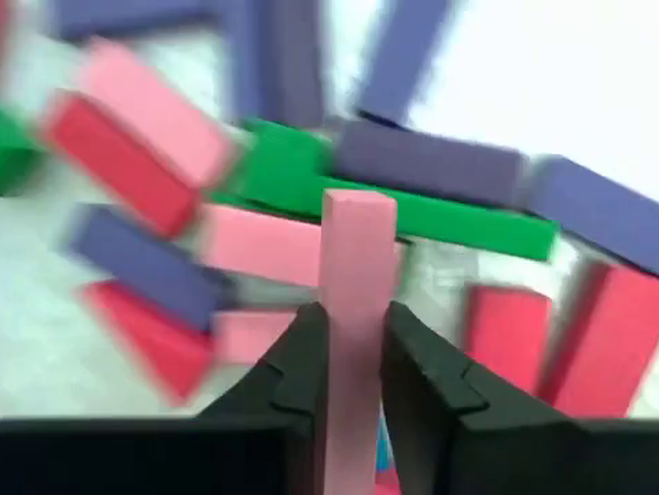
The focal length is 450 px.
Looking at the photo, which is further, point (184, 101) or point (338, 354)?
point (184, 101)

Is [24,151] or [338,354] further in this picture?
[24,151]

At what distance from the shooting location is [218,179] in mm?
187

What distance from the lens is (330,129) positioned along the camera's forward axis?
0.608 ft

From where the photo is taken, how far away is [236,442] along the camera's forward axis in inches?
1.31

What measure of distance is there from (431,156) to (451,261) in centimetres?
4.8

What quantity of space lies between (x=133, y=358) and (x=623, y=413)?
0.219m

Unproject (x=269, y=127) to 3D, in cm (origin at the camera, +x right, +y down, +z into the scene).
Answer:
(-2.3, -4.5, 16.7)

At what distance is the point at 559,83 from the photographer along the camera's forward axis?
0.624 ft

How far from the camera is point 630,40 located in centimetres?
18.7

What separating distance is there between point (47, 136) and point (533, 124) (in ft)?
0.689

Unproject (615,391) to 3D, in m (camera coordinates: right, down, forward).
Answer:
(0.117, 0.059, 0.185)

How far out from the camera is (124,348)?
213 mm

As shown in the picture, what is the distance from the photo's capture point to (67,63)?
20.1 centimetres

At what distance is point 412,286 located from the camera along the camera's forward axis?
7.92 inches

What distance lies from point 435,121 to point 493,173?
0.034 m

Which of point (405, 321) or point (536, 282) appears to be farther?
point (536, 282)
